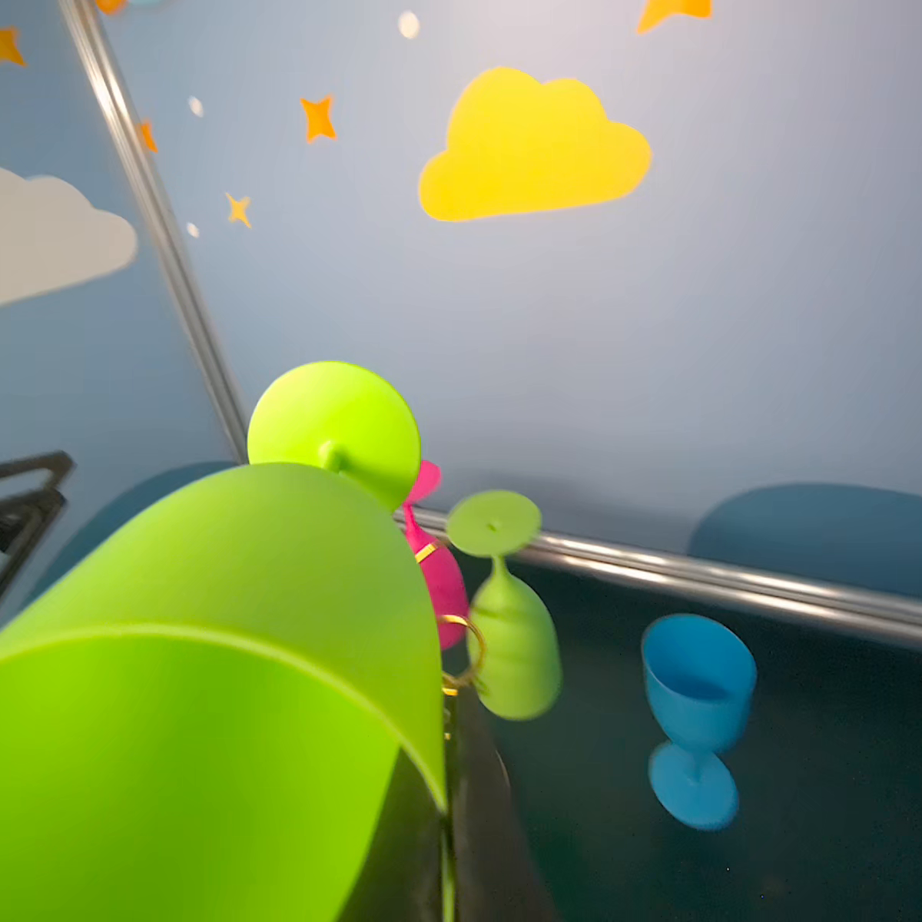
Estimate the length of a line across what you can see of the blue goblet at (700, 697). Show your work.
Real size ≈ 18.6 cm
Edge pixels: (696, 616), (708, 830)
Apparent size = sqrt((708 - 696)^2 + (830 - 616)^2) = 214 px
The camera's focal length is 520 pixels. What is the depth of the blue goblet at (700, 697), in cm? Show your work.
Depth = focal length * real size / apparent size = 520 * 18.6 / 214 = 45.2 cm
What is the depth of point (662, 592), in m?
0.68
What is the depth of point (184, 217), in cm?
82.7
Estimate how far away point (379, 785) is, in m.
0.11
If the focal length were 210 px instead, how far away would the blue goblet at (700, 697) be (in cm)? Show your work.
Depth = focal length * real size / apparent size = 210 * 18.6 / 214 = 18.3 cm
